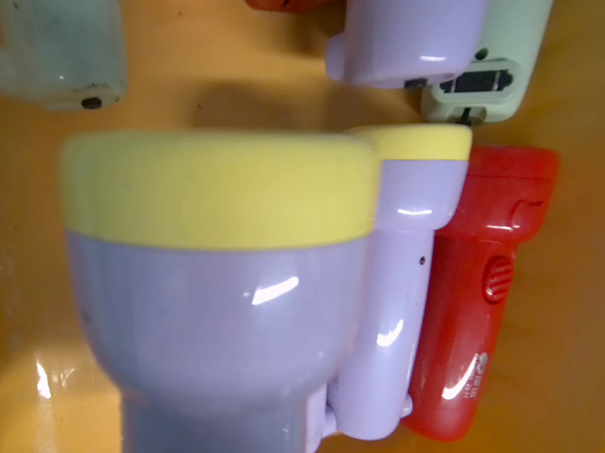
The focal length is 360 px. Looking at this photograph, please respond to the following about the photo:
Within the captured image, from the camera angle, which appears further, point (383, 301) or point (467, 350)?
point (467, 350)

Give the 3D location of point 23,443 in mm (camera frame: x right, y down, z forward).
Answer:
(-112, 82, 113)

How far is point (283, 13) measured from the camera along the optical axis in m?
0.152

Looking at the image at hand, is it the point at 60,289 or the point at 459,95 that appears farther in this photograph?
the point at 459,95

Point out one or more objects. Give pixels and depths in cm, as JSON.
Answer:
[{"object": "lilac flashlight", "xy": [210, 302], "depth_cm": 5.0}]

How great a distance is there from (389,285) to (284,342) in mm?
98

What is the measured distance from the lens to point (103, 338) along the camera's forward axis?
0.050m

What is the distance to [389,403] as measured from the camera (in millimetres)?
155

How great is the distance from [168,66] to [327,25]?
66 mm

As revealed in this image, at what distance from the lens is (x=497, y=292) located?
16.9 centimetres

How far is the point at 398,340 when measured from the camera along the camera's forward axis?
0.151 metres

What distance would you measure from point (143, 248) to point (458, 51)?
0.102 m

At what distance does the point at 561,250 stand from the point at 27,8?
0.670ft

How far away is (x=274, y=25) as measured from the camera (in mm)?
152

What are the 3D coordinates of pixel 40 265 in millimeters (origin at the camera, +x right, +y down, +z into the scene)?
(-99, 13, 117)

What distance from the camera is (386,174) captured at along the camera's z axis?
0.135m

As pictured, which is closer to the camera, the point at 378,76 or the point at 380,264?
the point at 378,76

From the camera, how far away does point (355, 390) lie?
15.1 centimetres
